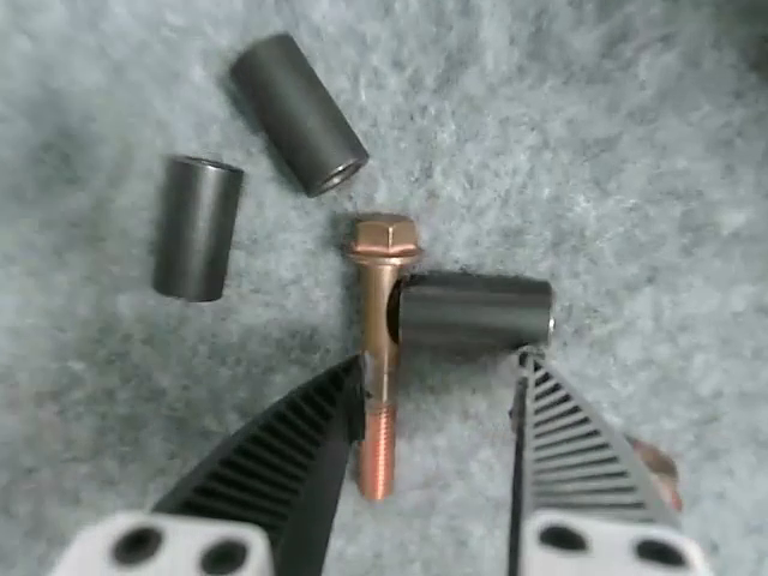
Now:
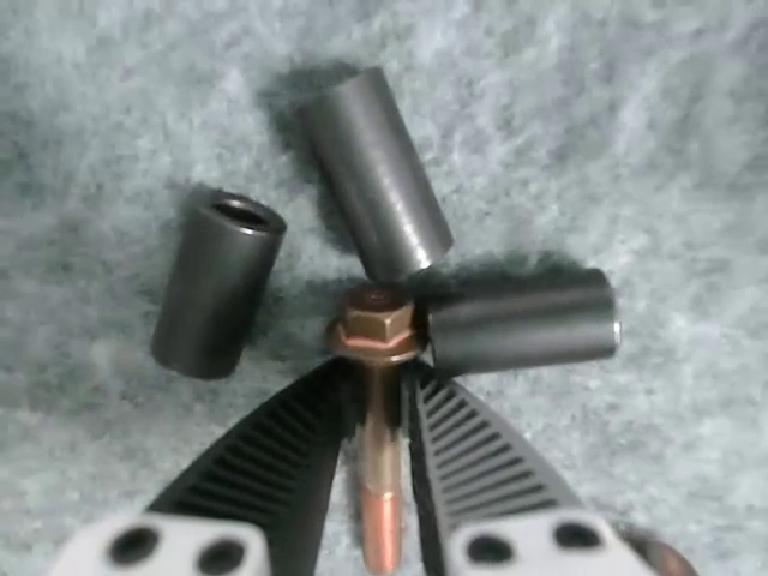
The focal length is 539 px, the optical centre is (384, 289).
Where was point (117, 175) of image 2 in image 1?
[127, 158]
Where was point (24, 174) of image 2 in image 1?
[67, 169]
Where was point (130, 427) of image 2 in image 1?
[153, 372]
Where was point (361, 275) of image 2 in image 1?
[313, 211]
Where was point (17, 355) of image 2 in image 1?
[68, 317]
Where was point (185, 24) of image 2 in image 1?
[163, 40]
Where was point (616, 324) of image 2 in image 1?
moved
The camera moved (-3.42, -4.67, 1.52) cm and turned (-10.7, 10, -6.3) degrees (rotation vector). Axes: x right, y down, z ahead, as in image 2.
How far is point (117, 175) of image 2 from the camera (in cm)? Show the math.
Same point in image 1: (127, 158)
Lens distortion: small
Without the rotation = (127, 158) rotated by (10.7, -10, 6.3) degrees = (-1, -17)
Parallax in y = -17 - 175 = -192 px
Pixels from centre = -17 - 289 = -306 px
Depth = (focal length * move down - pixels from centre * move ahead) / parallax = (539 * (-4.67) - (-306) * 1.52) / (-192) = (-2517.13 - (-465.12)) / (-192) = -2052.01 / (-192) = 10.7 cm
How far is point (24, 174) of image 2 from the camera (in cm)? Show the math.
Same point in image 1: (67, 169)
Lens distortion: small
Without the rotation = (67, 169) rotated by (10.7, -10, 6.3) degrees = (-82, -17)
Parallax in y = -17 - 174 = -191 px
Pixels from centre = -17 - 289 = -306 px
Depth = (focal length * move down - pixels from centre * move ahead) / parallax = (539 * (-4.67) - (-306) * 1.52) / (-191) = (-2517.13 - (-465.12)) / (-191) = -2052.01 / (-191) = 10.7 cm
